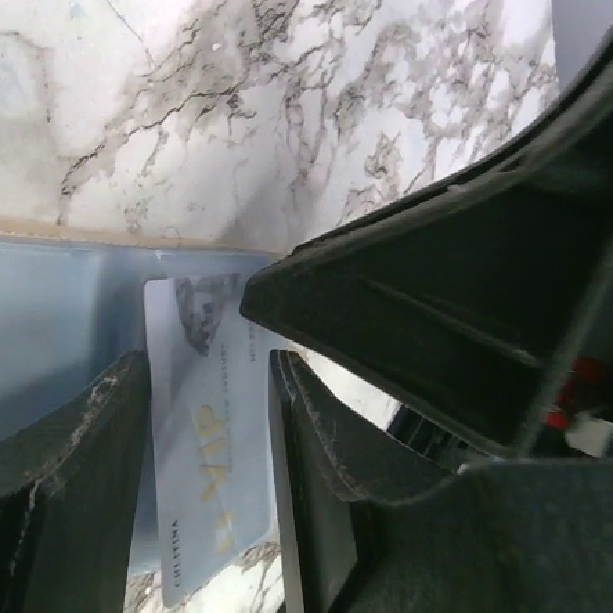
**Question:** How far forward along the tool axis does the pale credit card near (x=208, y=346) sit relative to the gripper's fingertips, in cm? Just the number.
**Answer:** 1.5

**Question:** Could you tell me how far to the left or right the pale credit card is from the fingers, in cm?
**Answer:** left 0.2

